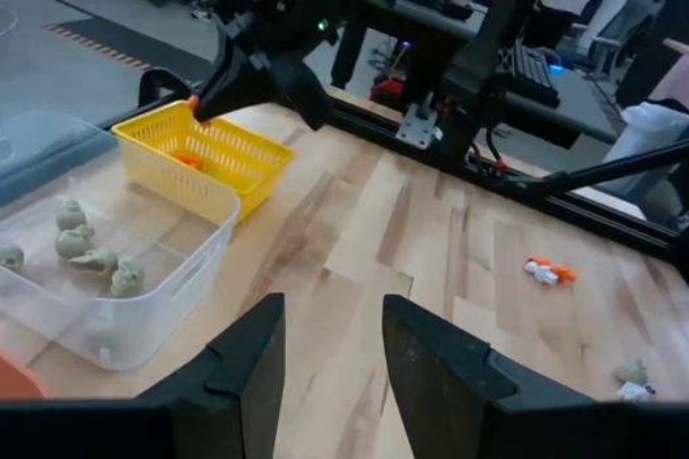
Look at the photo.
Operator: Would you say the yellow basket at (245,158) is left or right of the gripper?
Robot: left
